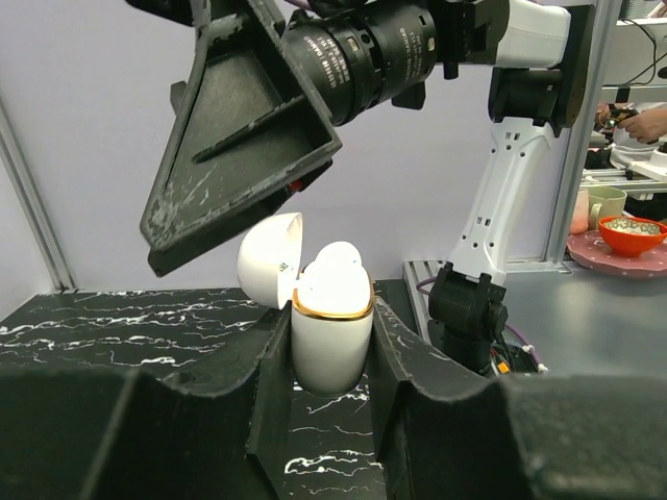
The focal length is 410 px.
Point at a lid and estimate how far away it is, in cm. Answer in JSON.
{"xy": [269, 250], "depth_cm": 11.7}
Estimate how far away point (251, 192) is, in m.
0.155
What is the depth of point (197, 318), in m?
0.705
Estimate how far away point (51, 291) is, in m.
0.846
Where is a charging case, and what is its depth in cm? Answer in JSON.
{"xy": [331, 296], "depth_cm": 10.8}
